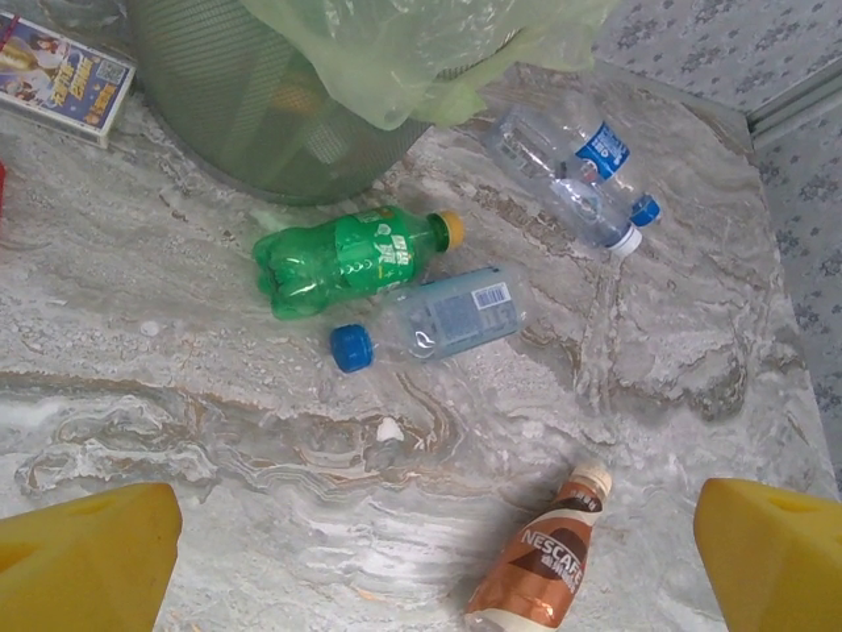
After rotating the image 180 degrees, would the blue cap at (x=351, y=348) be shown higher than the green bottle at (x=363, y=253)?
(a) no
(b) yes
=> b
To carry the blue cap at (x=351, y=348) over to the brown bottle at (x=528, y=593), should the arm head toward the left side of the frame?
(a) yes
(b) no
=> b
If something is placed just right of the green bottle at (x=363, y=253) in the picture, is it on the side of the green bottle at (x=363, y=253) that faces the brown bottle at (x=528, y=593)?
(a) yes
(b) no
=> a
